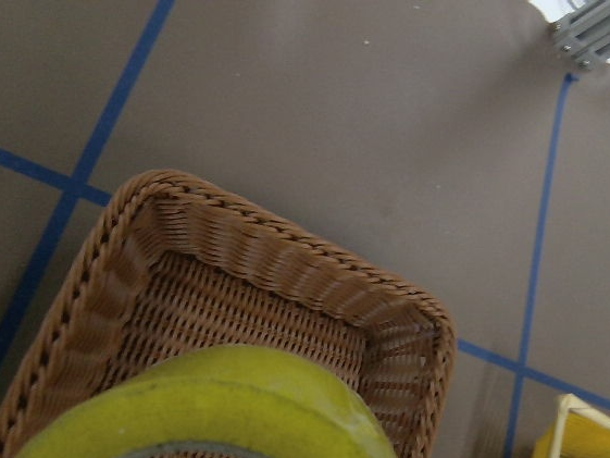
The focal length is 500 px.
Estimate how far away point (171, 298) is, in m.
0.341
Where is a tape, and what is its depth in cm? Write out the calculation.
Location: (214, 423)
Edge pixels: (39, 434), (384, 434)
Span in pixels = 384 - 39 = 345 px
Actual span: about 9.3 cm
Distance from the camera = focal length * actual span / span in pixels = 500 * 9.3 / 345 = 13.5 cm
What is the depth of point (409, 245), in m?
0.445
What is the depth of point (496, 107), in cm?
51.9
